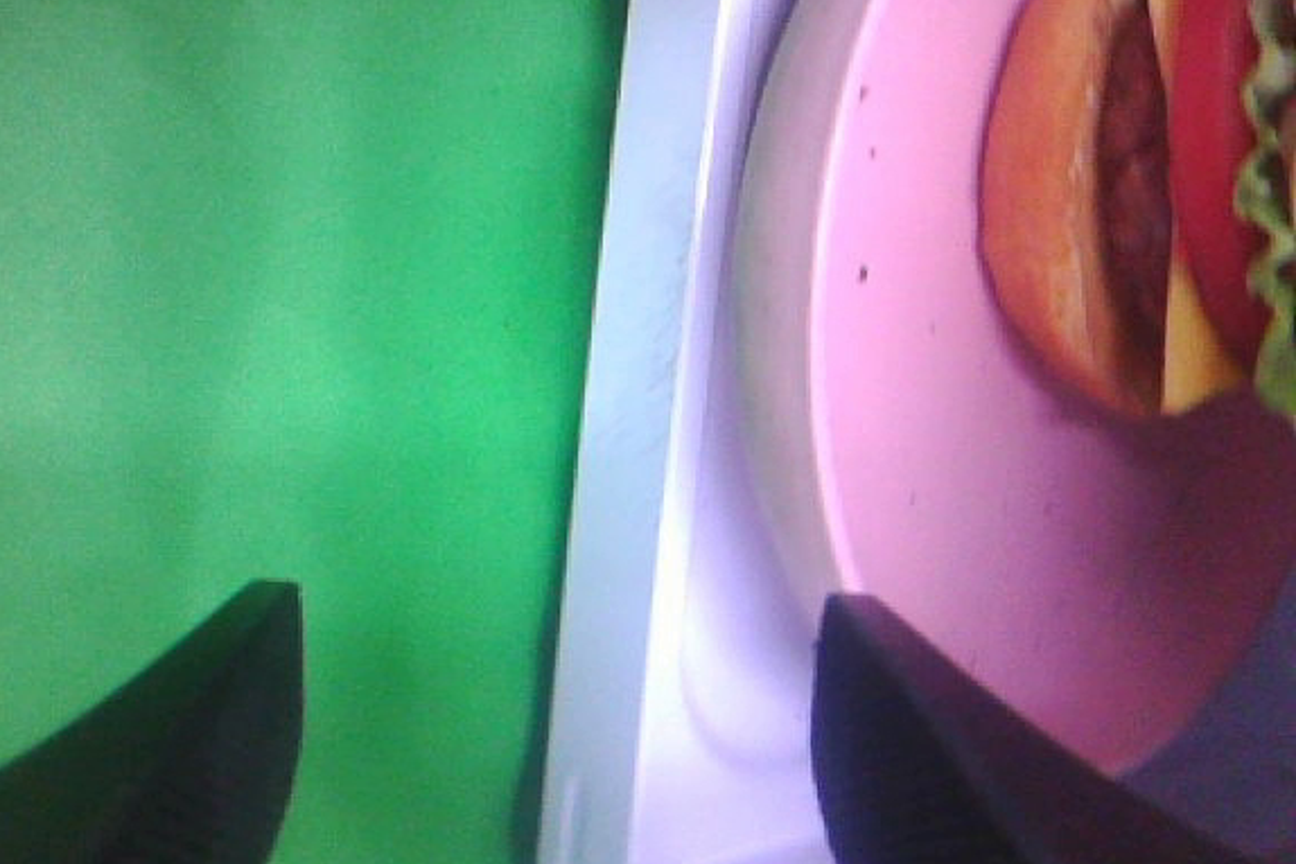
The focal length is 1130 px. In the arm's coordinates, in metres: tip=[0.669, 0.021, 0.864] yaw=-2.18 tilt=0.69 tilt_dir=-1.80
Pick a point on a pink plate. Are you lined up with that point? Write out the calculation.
Pink plate: pixel (1093, 560)
Spot straight below the gripper: (208, 490)
Error right in the image ≈ 0.187 m
Error up in the image ≈ -0.030 m
Image right, in the arm's axes = (cos(yaw), sin(yaw)) = (cos(-2.18), sin(-2.18)) = (-0.572, -0.820)
Image up, in the arm's axes = (-sin(yaw), cos(yaw)) = (0.820, -0.572)
Move = error right × image right + error up × image up = 0.187 × (-0.572, -0.820) + (-0.030) × (0.820, -0.572) = (-0.132, -0.136) m
New position = tip + move = (0.669, 0.021) + (-0.132, -0.136) = (0.537, -0.115) m
Length of the move = √((-0.132)² + (-0.136)²) = 0.190 m
Lined up (within 0.02 m)? 0.190 ≥ 0.02, so no
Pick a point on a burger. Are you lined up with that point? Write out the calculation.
Burger: pixel (1139, 240)
Spot straight below the gripper: (208, 490)
Error right in the image ≈ 0.144 m
Error up in the image ≈ 0.045 m
Image right, in the arm's axes = (cos(yaw), sin(yaw)) = (cos(-2.18), sin(-2.18)) = (-0.572, -0.820)
Image up, in the arm's axes = (-sin(yaw), cos(yaw)) = (0.820, -0.572)
Move = error right × image right + error up × image up = 0.144 × (-0.572, -0.820) + 0.045 × (0.820, -0.572) = (-0.045, -0.144) m
New position = tip + move = (0.669, 0.021) + (-0.045, -0.144) = (0.624, -0.123) m
Length of the move = √((-0.045)² + (-0.144)²) = 0.151 m
Lined up (within 0.02 m)? 0.151 ≥ 0.02, so no
